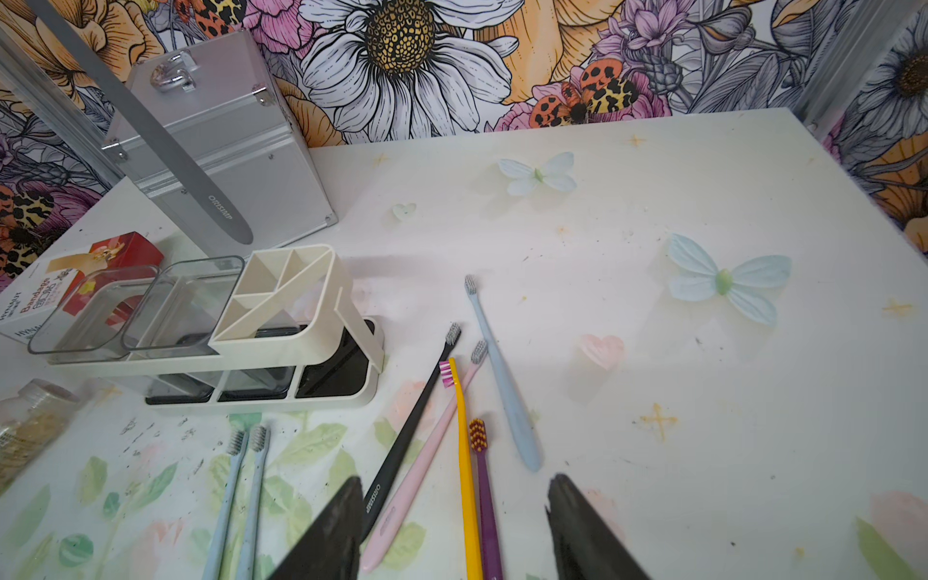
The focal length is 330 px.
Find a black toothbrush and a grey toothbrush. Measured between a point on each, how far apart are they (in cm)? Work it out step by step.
Black toothbrush: pixel (378, 490), depth ≈ 24.8 cm
Grey toothbrush: pixel (520, 426), depth ≈ 26.0 cm
Difference across the image ≈ 11.8 cm
Depth difference = 26.0 − 24.8 = 1.2 cm
Straight-line distance = √(difference across the image² + depth difference²) = √(11.8² + 1.2²) = 11.9 cm
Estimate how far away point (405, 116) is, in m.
0.541
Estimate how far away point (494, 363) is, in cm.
29.6
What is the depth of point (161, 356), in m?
0.226
